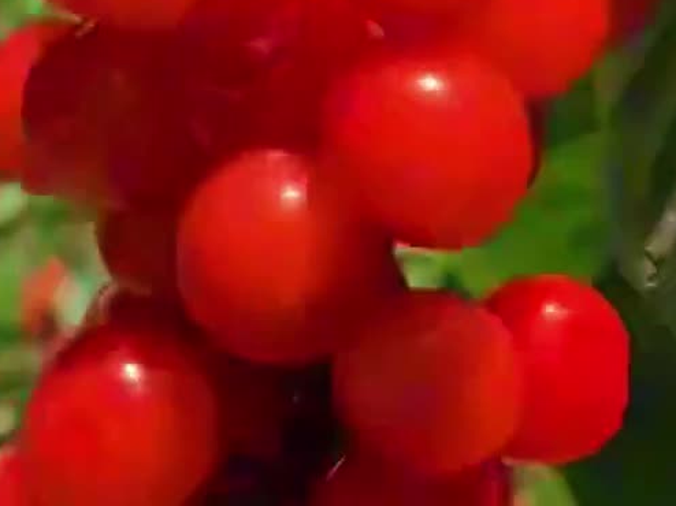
1. Give the depth of the ripe red fruit seen at (278, 260) relative to the camera. Roughly is fine.
approx. 249 millimetres
2. Set the gripper width for the ripe red fruit seen at (278, 260): how wide is it? Roughly is fine.
approx. 17 millimetres
